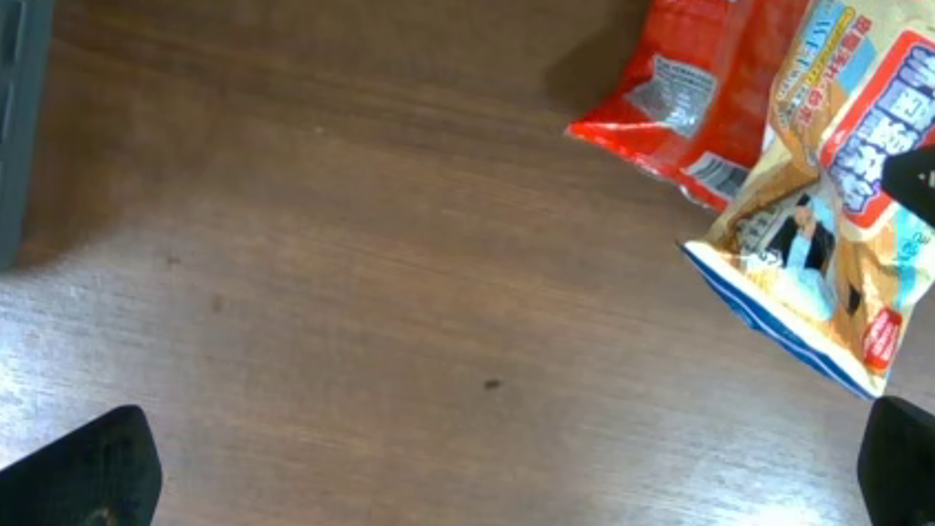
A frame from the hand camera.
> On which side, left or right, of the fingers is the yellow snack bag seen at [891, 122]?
Right
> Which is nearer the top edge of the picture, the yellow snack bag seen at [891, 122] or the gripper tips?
The yellow snack bag seen at [891, 122]
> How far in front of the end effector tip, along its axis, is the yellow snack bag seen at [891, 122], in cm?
22.6 cm
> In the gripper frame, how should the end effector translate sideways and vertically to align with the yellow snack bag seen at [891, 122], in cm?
16.6 cm right and 4.0 cm down
